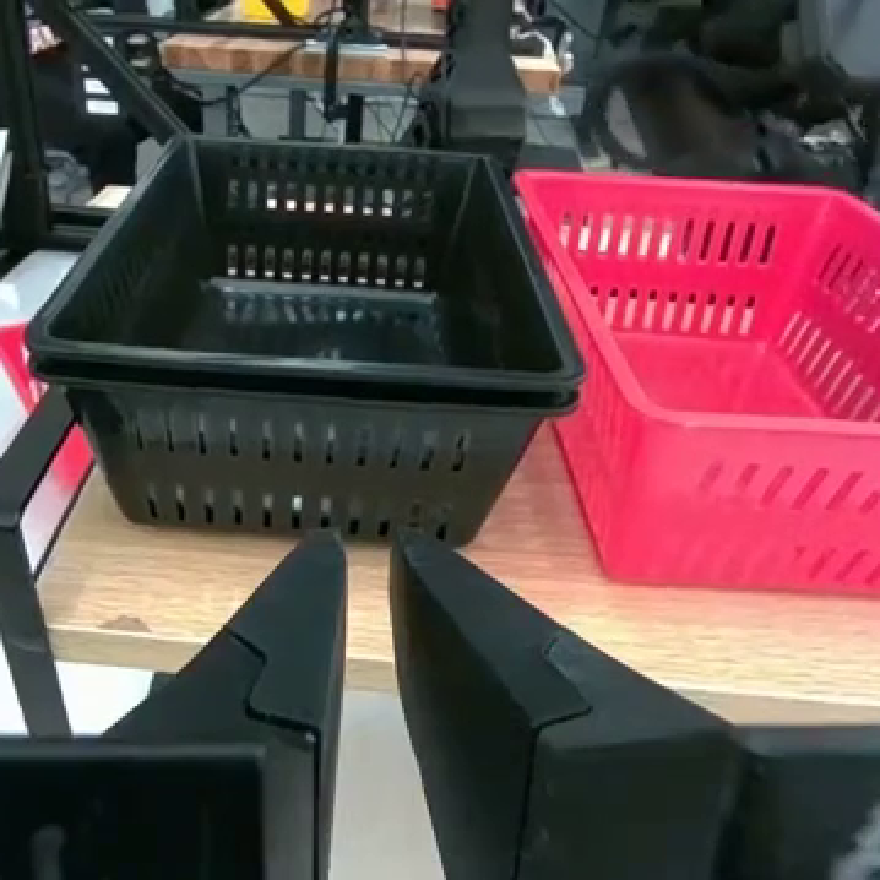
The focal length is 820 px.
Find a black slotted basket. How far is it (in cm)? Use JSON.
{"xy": [212, 305], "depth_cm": 29.2}
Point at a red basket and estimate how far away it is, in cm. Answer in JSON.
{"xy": [822, 442], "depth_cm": 15.9}
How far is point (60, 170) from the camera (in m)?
0.722
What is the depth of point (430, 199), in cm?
28.1
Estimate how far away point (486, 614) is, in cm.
8.1
